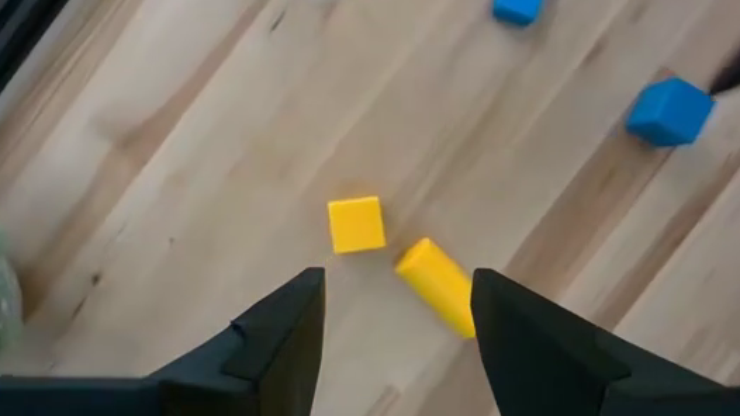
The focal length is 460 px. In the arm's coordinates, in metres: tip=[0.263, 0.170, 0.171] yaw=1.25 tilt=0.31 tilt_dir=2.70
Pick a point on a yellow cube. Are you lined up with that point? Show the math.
Yellow cube: pixel (358, 222)
Going straight down, the gripper lands at: (372, 235)
Error right in the picture ≈ -0.008 m
Error up in the picture ≈ 0.008 m
Picture right, in the arm's axes = (cos(yaw), sin(yaw)) = (cos(1.25), sin(1.25)) = (0.315, 0.949)
Picture up, in the arm's axes = (-sin(yaw), cos(yaw)) = (-0.949, 0.315)
Move = error right × picture right + error up × picture up = -0.008 × (0.315, 0.949) + 0.008 × (-0.949, 0.315) = (-0.010, -0.005) m
New position = tip + move = (0.263, 0.170) + (-0.010, -0.005) = (0.253, 0.165) m
Length of the move = √((-0.010)² + (-0.005)²) = 0.011 m
Lined up (within 0.02 m)? 0.011 < 0.02, so yes
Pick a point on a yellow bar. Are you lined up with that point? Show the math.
Yellow bar: pixel (435, 281)
Going straight down, the gripper lands at: (372, 235)
Error right in the picture ≈ 0.038 m
Error up in the picture ≈ -0.028 m
Picture right, in the arm's axes = (cos(yaw), sin(yaw)) = (cos(1.25), sin(1.25)) = (0.315, 0.949)
Picture up, in the arm's axes = (-sin(yaw), cos(yaw)) = (-0.949, 0.315)
Move = error right × picture right + error up × picture up = 0.038 × (0.315, 0.949) + (-0.028) × (-0.949, 0.315) = (0.039, 0.027) m
New position = tip + move = (0.263, 0.170) + (0.039, 0.027) = (0.302, 0.197) m
Length of the move = √(0.039² + 0.027²) = 0.047 m
Lined up (within 0.02 m)? 0.047 ≥ 0.02, so no
